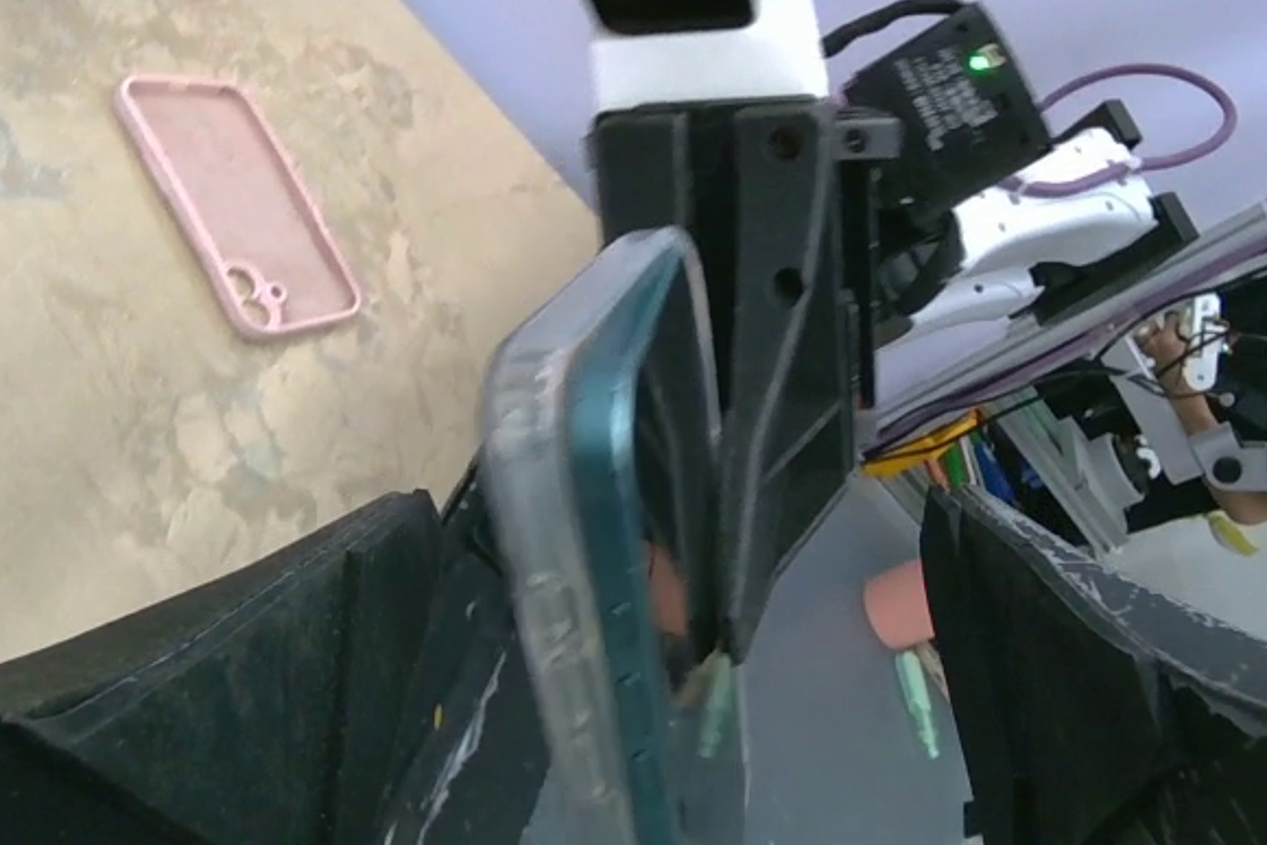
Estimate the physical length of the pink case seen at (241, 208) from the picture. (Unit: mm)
156 millimetres.
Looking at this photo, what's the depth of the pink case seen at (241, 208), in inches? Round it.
20 inches.
